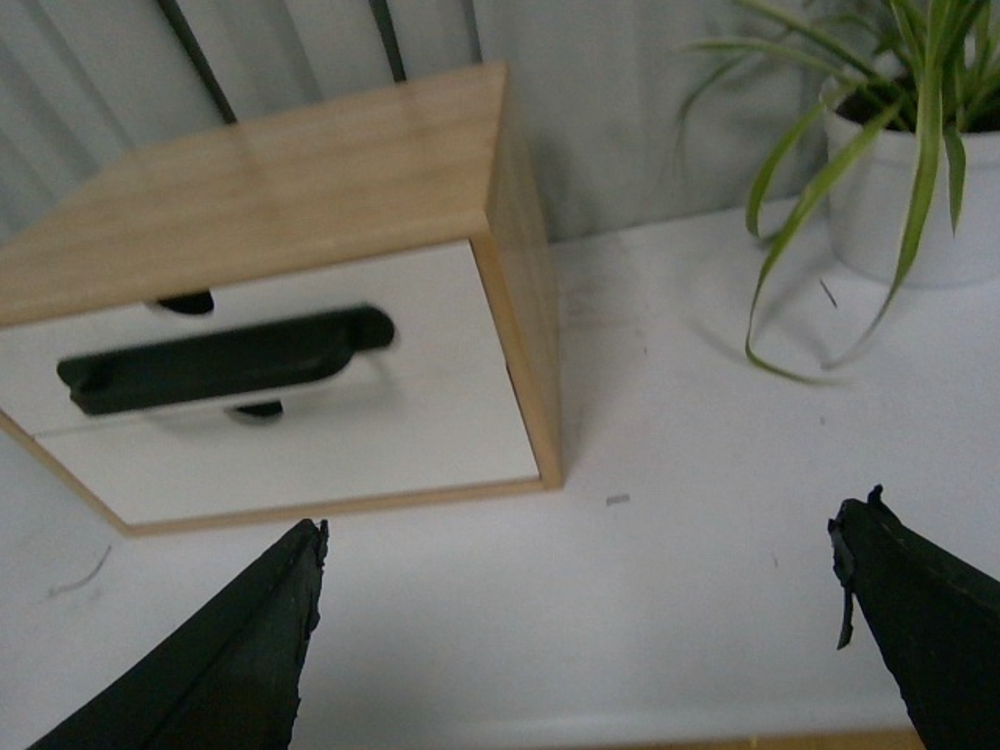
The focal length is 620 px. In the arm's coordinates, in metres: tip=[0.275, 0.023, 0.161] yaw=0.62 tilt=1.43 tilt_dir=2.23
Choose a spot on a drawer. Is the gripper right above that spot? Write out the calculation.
Drawer: at (421, 288)
Going straight down, the gripper lands: below the image
Gap right in the image ≈ -0.065 m
Gap up in the image ≈ 0.209 m
Image right, in the arm's axes = (cos(yaw), sin(yaw)) = (cos(0.62), sin(0.62)) = (0.814, 0.581)
Image up, in the arm's axes = (-sin(yaw), cos(yaw)) = (-0.581, 0.814)
Move = gap right * image right + gap up * image up = -0.065 * (0.814, 0.581) + 0.209 * (-0.581, 0.814) = (-0.174, 0.132) m
Goal = tip + move = (0.275, 0.023) + (-0.174, 0.132) = (0.101, 0.155) m
Length of the move = sqrt((-0.174)^2 + 0.132^2) = 0.218 m
Lined up (within 0.02 m)? 0.218 >= 0.02, so no
